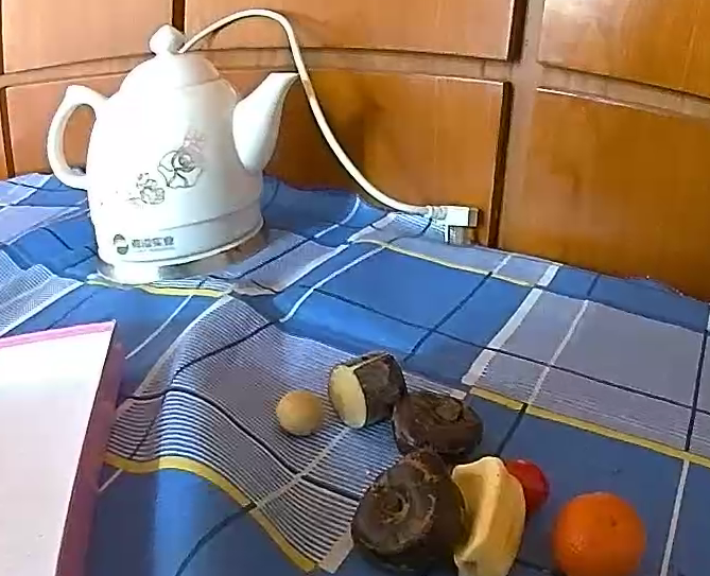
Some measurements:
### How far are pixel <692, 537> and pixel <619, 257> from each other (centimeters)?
32.6 cm

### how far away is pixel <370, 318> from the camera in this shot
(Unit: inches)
17.2 in

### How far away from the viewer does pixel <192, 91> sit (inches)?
19.4 in

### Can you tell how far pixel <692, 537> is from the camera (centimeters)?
25.8 cm

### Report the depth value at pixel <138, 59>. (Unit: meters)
0.728 m

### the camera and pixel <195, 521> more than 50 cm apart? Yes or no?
No

